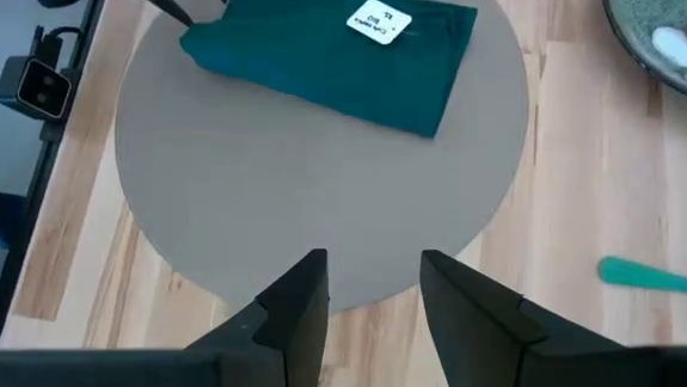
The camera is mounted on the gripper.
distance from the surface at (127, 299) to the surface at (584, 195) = 387 millimetres
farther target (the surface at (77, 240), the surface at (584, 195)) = the surface at (77, 240)
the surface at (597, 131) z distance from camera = 311 millimetres
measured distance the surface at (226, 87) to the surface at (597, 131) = 325 millimetres
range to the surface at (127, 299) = 331 millimetres
